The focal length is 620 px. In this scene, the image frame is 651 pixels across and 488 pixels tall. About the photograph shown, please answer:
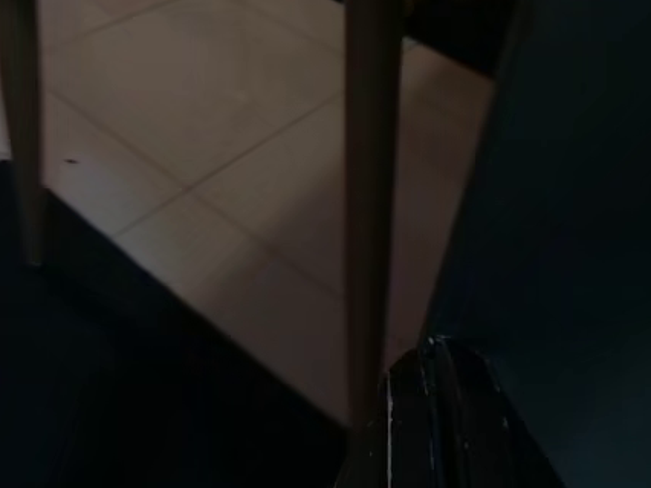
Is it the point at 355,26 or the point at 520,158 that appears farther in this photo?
the point at 355,26

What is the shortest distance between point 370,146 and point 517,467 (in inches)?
17.65

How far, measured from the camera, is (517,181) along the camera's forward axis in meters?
0.09

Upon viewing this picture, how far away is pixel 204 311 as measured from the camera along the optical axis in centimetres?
105.4

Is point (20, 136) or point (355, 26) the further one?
point (20, 136)

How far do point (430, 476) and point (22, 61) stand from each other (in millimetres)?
814

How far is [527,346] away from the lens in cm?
10.3

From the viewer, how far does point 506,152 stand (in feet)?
0.29

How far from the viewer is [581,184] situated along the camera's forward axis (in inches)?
3.33

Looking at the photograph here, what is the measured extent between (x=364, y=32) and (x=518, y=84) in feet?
1.30

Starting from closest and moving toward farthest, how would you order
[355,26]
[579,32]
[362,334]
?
[579,32], [355,26], [362,334]

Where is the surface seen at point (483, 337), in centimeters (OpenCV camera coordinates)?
(2.8, 1.6, 10.5)

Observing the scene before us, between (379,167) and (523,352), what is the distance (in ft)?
1.41

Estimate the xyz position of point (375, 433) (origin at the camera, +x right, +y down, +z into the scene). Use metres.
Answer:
(0.007, 0.027, 0.086)

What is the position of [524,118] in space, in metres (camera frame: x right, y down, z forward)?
(0.028, -0.017, 0.084)

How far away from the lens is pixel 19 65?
0.76 m

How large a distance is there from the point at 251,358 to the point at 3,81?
0.51 meters

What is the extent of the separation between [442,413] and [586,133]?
0.04 m

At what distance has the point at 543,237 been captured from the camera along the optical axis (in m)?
0.09

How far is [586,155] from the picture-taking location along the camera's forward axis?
0.270 ft

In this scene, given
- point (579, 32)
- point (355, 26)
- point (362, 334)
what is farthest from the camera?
point (362, 334)

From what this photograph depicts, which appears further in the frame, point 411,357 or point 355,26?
point 355,26

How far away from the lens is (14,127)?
829 millimetres
